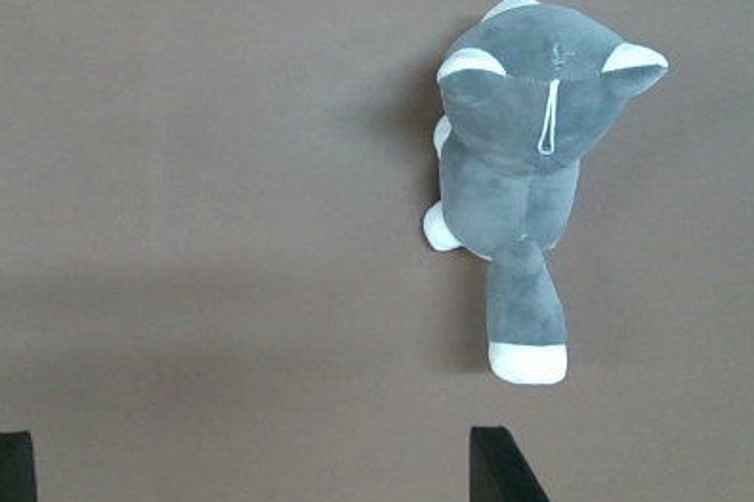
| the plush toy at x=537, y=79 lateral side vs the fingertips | Right. |
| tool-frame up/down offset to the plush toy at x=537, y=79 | 8.3 centimetres up. |
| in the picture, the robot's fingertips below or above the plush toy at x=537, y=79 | Below. |
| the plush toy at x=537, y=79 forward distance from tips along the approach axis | 29.4 centimetres. |
